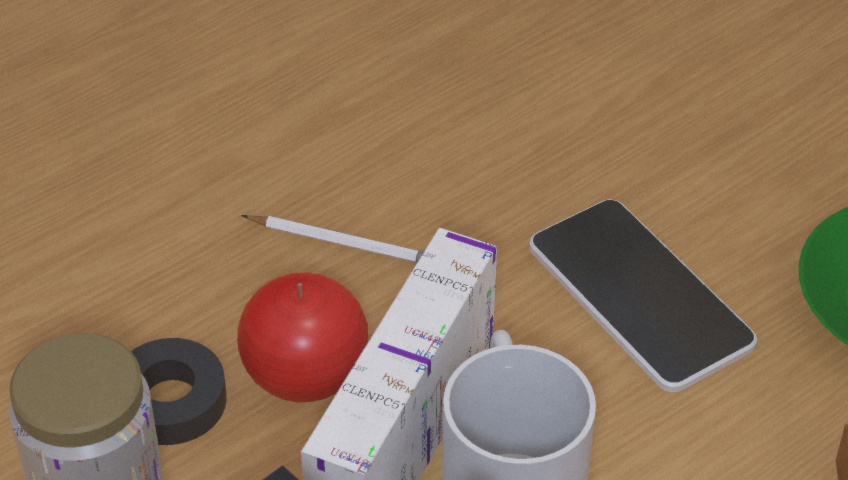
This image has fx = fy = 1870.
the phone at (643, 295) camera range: 1168 mm
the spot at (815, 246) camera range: 1179 mm
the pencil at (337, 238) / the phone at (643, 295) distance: 199 mm
